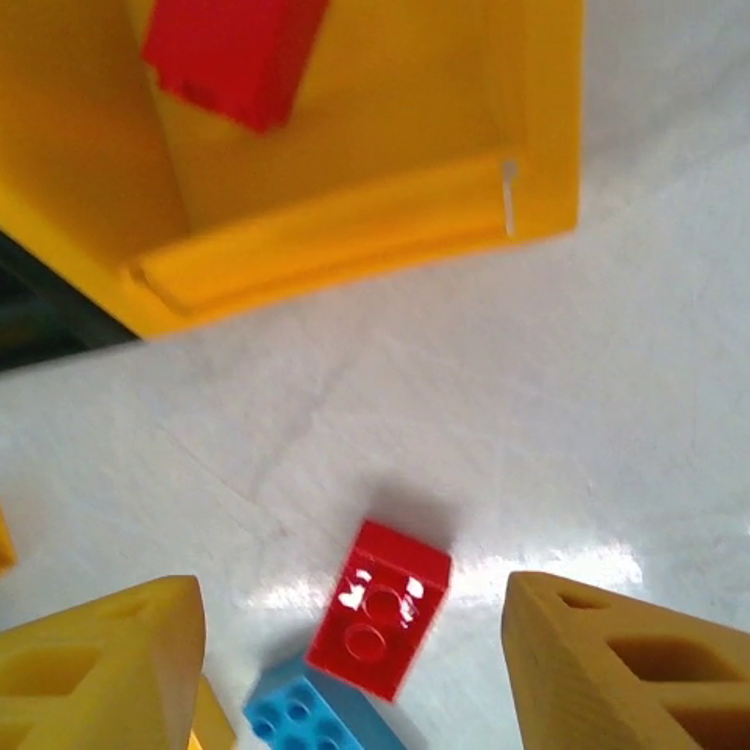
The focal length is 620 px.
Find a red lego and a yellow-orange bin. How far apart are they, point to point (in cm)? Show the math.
Red lego: pixel (391, 586), depth ≈ 18.7 cm
Yellow-orange bin: pixel (430, 141), depth ≈ 17.4 cm
Offset in the image plane ≈ 13.1 cm
Depth offset = 18.7 - 17.4 = 1.3 cm
Straight-line distance = sqrt(offset in the image plane^2 + depth offset^2) = sqrt(13.1^2 + 1.3^2) = 13.2 cm
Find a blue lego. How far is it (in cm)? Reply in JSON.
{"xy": [297, 710], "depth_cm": 21.2}
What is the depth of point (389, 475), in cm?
20.3
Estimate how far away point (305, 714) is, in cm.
21.2
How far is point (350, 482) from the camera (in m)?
0.206
